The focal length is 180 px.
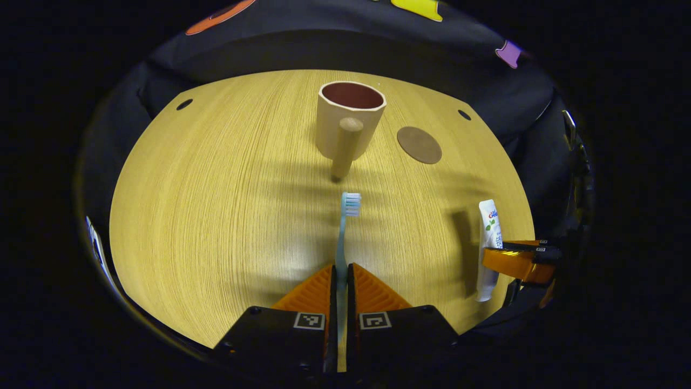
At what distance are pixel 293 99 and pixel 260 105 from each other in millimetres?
72

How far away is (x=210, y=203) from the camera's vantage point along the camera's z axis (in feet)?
0.624

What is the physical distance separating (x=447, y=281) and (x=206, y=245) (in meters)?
0.342

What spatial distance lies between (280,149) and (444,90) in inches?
22.32

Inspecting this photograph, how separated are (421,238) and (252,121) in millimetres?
357

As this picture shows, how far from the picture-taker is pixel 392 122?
0.984 ft

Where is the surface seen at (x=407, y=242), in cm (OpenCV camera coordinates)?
(8.3, 6.6, 20.9)

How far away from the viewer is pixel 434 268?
0.649 ft

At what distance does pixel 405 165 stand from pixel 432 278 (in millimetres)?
198

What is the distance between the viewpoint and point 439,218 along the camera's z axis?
0.752ft

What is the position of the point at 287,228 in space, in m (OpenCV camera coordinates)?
(-0.067, 0.041, 0.196)

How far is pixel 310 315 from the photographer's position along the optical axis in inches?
2.40

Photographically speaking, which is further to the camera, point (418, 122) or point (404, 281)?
point (418, 122)

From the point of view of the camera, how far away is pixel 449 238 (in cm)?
21.8

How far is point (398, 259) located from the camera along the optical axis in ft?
0.650

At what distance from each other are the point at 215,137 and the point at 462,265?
488mm

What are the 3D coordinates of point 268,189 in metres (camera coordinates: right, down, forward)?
(-0.099, -0.012, 0.211)

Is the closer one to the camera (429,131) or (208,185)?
(208,185)

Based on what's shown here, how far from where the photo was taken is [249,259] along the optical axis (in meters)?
0.173

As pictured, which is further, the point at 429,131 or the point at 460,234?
the point at 429,131

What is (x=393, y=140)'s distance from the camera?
0.917ft
